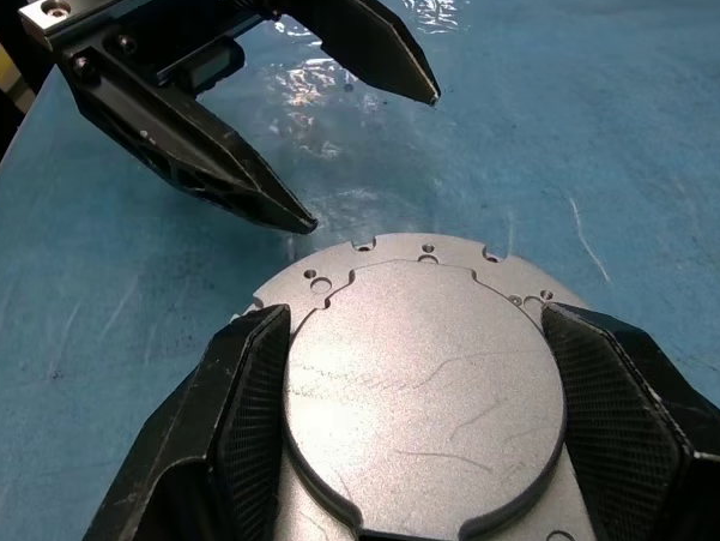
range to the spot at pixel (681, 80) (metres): 0.226
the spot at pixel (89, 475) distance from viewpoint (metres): 0.133
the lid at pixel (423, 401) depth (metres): 0.082
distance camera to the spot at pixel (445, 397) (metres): 0.083
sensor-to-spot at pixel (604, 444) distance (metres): 0.074
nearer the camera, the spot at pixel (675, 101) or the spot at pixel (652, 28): spot at pixel (675, 101)
